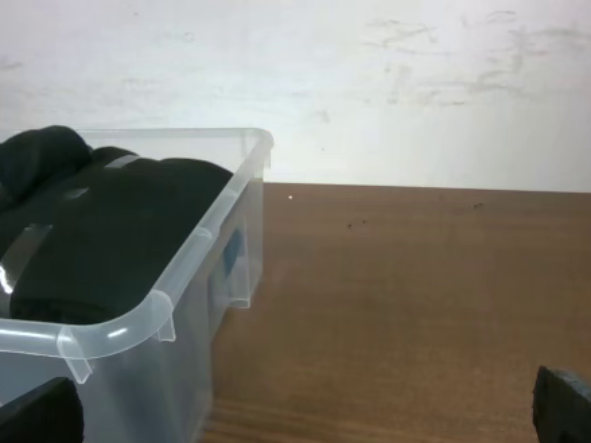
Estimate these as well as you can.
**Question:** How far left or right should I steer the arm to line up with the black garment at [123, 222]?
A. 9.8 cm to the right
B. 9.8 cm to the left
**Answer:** B

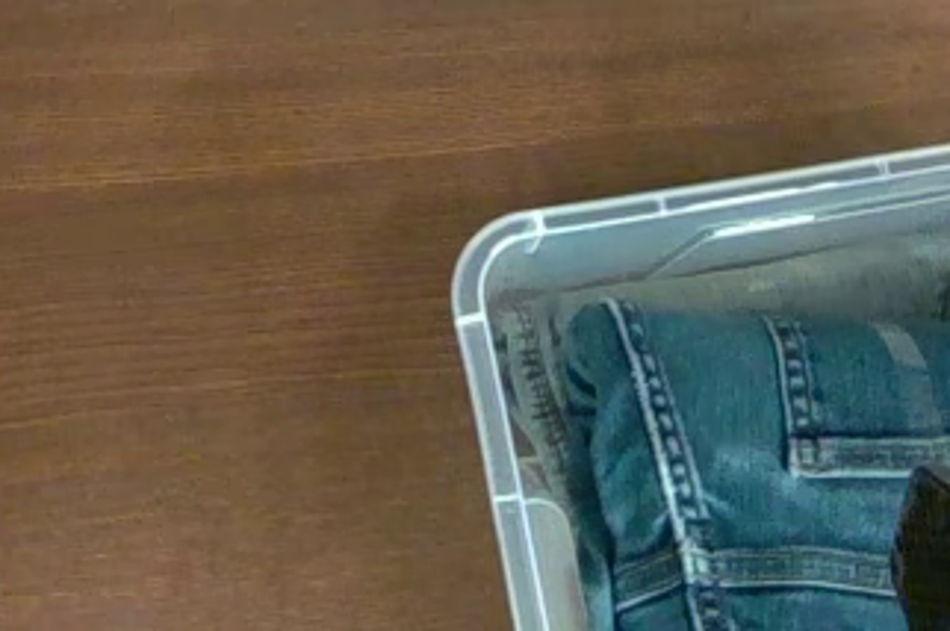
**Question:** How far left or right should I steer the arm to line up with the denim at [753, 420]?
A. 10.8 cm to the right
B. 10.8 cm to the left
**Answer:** A

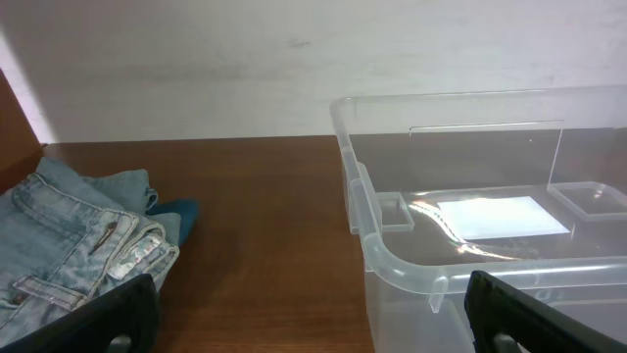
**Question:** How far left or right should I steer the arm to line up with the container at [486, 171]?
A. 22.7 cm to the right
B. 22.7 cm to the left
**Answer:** A

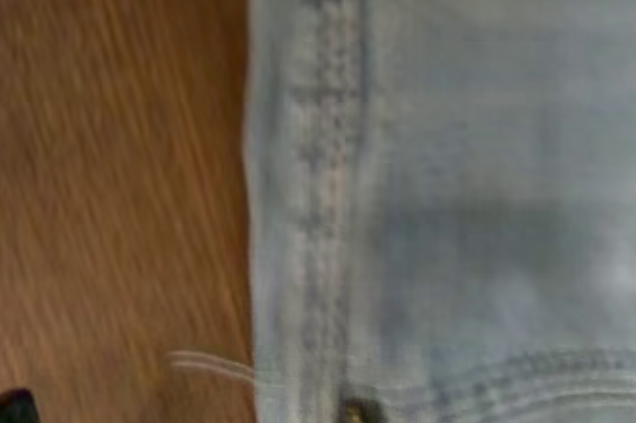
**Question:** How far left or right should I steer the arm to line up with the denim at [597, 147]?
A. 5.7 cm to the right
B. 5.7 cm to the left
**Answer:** A

